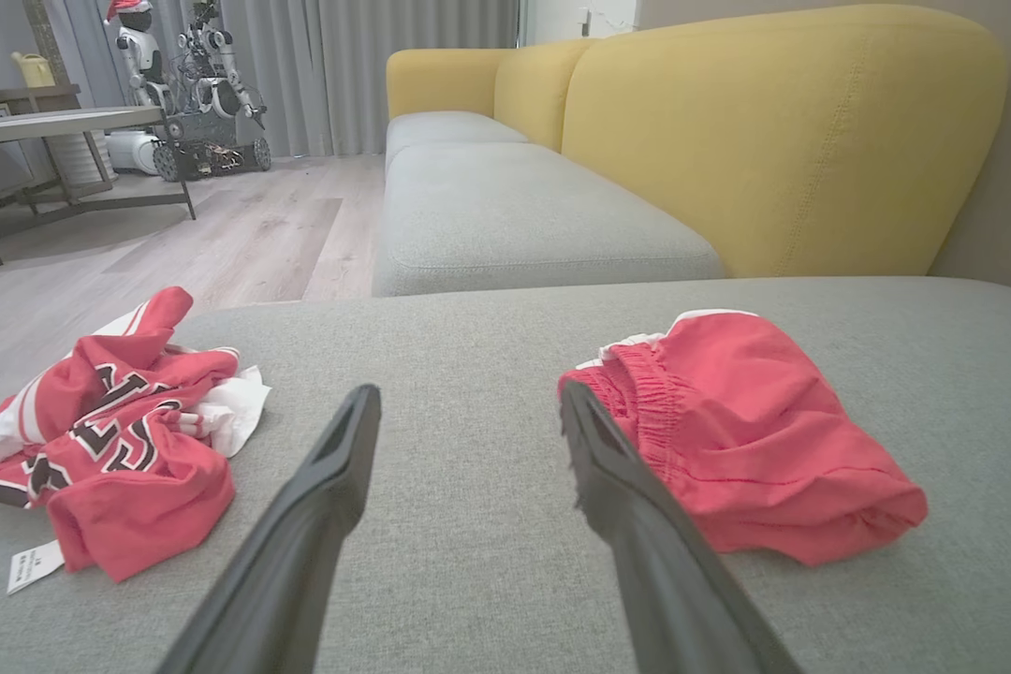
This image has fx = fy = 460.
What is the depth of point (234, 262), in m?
1.618
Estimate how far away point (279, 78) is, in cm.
327.2
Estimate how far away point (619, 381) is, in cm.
27.6
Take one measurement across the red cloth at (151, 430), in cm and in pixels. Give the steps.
True span ≈ 14.8 cm
Edge pixels: (50, 515), (237, 360)
Span in the image = √((237 - 50)² + (515 - 360)²) = 243 px
